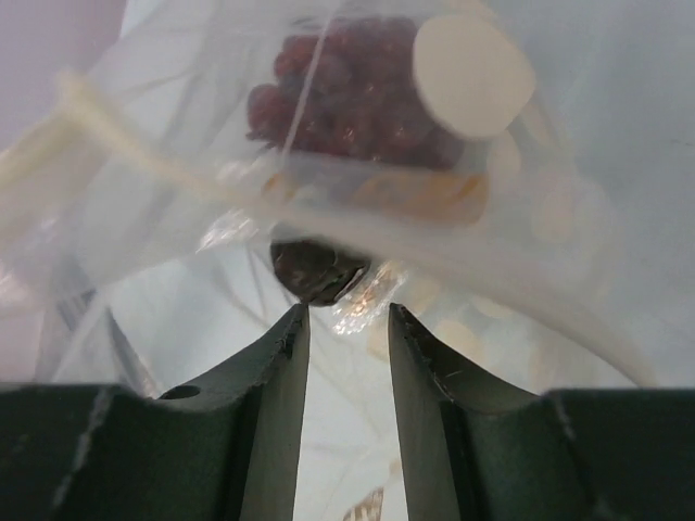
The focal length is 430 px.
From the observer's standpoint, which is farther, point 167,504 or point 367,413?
point 367,413

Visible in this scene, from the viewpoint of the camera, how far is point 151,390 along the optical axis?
468 millimetres

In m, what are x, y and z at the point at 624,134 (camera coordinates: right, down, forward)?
(0.124, -0.058, 0.186)

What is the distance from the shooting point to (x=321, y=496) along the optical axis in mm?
336

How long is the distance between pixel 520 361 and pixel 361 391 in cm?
11.8

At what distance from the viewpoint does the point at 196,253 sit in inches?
15.74

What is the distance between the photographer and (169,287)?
43.4cm

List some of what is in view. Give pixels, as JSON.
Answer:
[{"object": "dark round fruit", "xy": [317, 270]}]

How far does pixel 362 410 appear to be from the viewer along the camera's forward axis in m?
0.302

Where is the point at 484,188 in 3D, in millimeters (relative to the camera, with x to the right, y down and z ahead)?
(75, -41, 232)

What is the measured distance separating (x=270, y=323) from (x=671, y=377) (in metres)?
0.264

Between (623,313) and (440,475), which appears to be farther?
(623,313)

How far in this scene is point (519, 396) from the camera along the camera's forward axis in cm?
7.0

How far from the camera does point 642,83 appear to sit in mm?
181

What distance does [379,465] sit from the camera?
0.299 metres

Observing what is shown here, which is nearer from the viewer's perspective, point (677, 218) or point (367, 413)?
point (677, 218)

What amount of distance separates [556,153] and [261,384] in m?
0.192

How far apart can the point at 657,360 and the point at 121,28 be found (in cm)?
55.5
